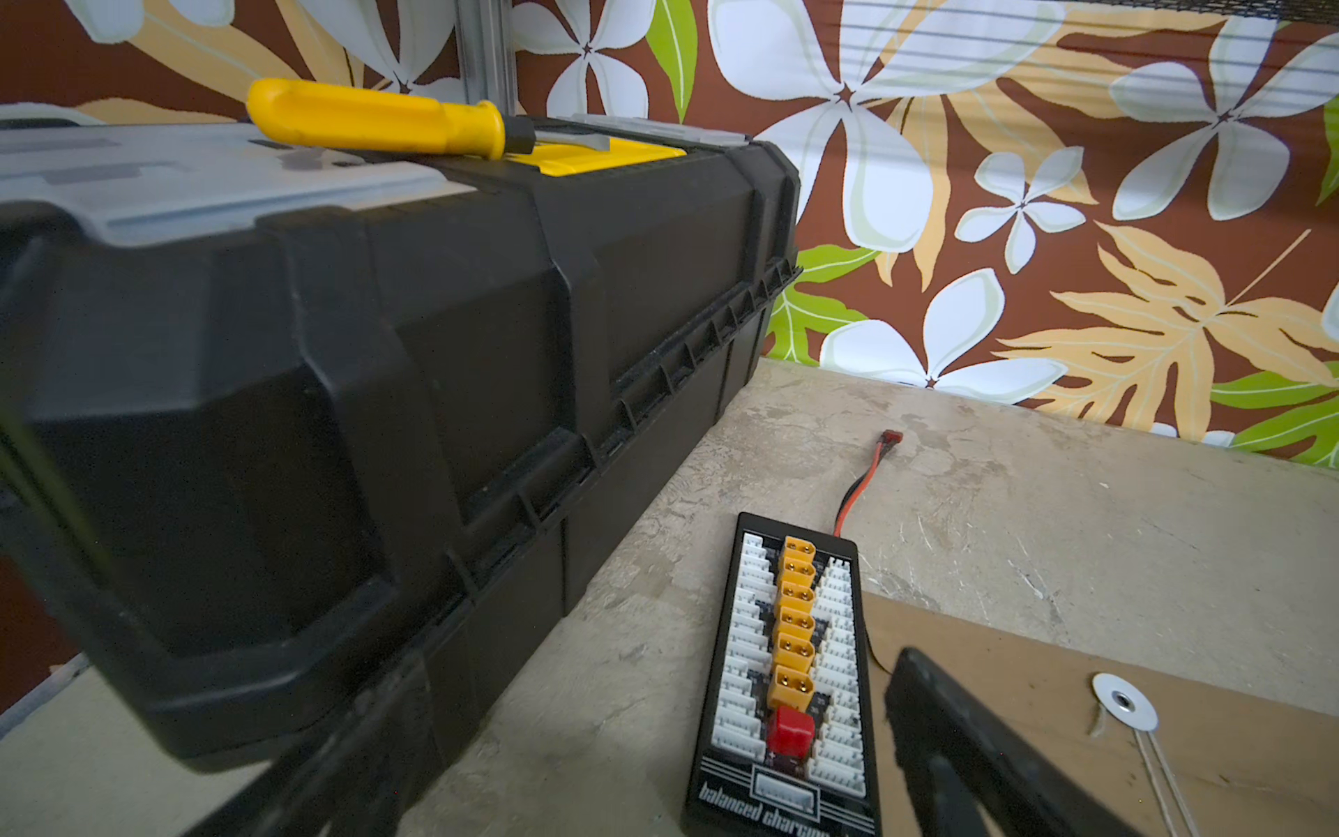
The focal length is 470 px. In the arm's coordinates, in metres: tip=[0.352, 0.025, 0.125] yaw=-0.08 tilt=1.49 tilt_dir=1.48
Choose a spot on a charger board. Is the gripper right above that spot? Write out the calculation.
Charger board: pixel (789, 674)
Spot straight below the gripper: below the picture
Gap right in the picture: about 0.060 m
Gap up in the picture: about 0.056 m
Picture right, in the arm's axes = (cos(yaw), sin(yaw)) = (cos(-0.08), sin(-0.08)) = (0.997, -0.080)
Picture up, in the arm's axes = (-sin(yaw), cos(yaw)) = (0.080, 0.997)
Move = gap right * picture right + gap up * picture up = 0.060 * (0.997, -0.080) + 0.056 * (0.080, 0.997) = (0.064, 0.051) m
Target = tip + move = (0.352, 0.025) + (0.064, 0.051) = (0.416, 0.076) m
Distance to move = sqrt(0.064^2 + 0.051^2) = 0.082 m
Lined up (within 0.02 m)? 0.082 >= 0.02, so no
